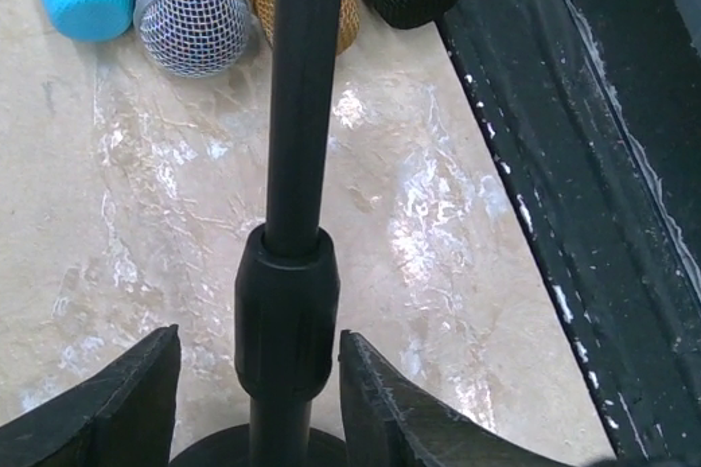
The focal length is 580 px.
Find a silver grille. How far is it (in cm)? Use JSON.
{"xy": [191, 0], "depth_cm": 23.5}
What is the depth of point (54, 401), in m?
0.098
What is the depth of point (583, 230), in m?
0.271
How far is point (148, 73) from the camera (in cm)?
28.0
